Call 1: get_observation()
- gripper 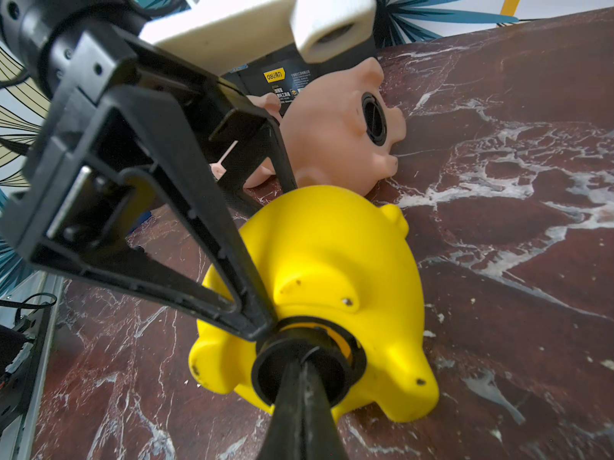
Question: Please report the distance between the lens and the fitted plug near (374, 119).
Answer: around 23.0 cm

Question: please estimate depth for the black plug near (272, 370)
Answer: around 9.4 cm

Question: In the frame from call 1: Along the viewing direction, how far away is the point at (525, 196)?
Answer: around 19.1 cm

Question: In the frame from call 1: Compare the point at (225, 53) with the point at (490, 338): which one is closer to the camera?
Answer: the point at (225, 53)

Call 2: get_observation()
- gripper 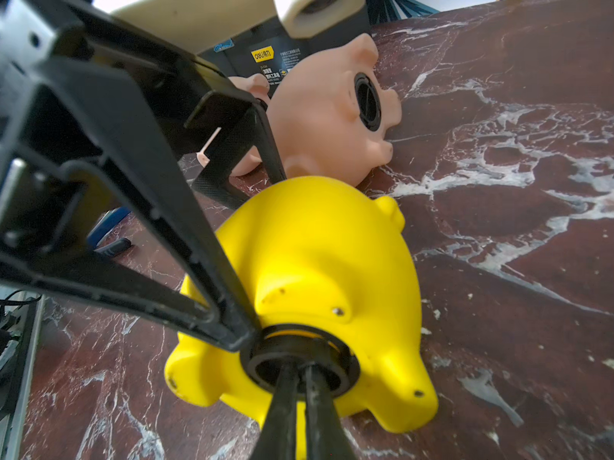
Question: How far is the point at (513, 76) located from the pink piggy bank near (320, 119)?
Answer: around 20.4 cm

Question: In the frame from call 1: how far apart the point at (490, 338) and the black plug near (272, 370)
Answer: around 12.8 cm

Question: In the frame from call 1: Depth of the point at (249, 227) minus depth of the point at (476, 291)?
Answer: around -4.9 cm

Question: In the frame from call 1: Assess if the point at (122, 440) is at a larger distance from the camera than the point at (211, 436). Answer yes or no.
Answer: yes

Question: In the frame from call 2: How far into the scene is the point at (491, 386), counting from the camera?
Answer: around 13.1 cm

